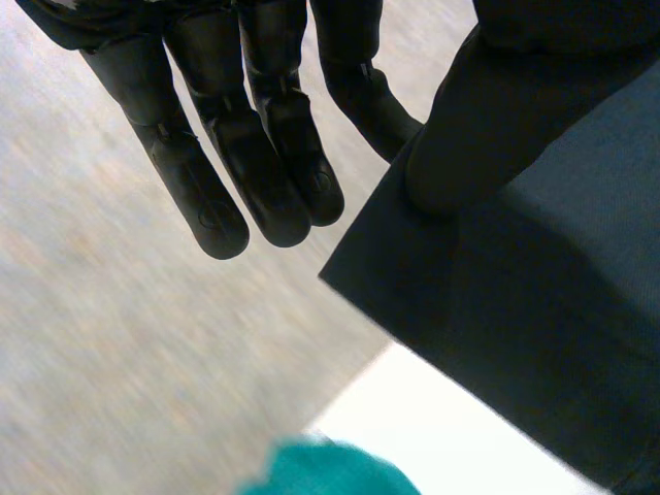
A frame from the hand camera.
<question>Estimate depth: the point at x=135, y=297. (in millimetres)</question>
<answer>535 millimetres</answer>
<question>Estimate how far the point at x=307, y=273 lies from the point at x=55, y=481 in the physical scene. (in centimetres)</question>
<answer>41.6 centimetres</answer>
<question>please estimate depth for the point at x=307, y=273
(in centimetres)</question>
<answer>60.0 centimetres</answer>
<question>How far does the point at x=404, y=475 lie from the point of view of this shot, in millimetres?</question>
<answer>375 millimetres</answer>
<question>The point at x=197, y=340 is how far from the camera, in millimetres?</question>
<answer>555 millimetres</answer>
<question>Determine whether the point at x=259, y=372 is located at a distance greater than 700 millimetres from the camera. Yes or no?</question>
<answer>No</answer>
